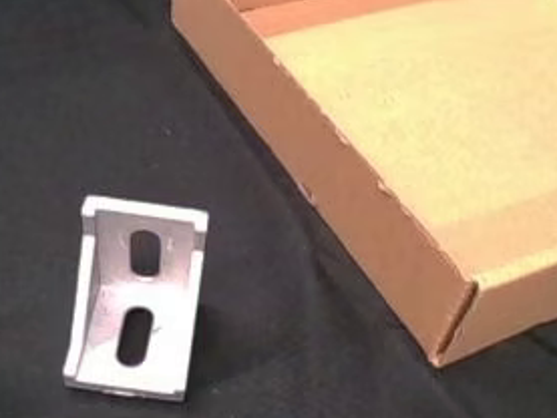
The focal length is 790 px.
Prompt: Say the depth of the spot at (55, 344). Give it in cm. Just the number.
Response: 23.5

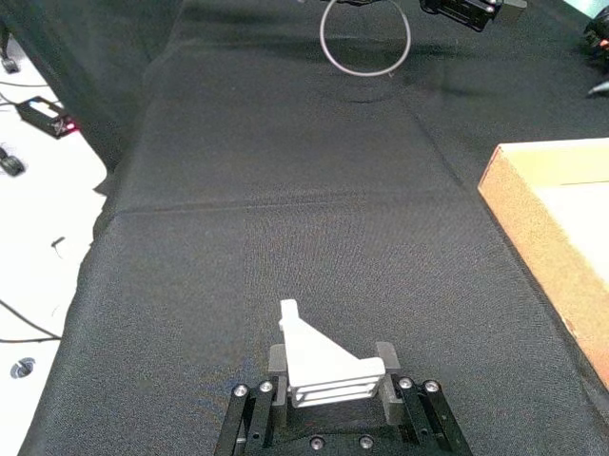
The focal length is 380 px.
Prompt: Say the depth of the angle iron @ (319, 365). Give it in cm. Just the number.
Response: 14.1

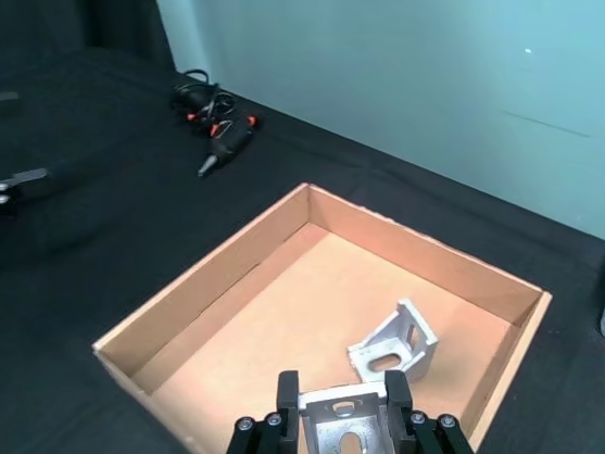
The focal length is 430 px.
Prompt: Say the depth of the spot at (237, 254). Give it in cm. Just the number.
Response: 31.7

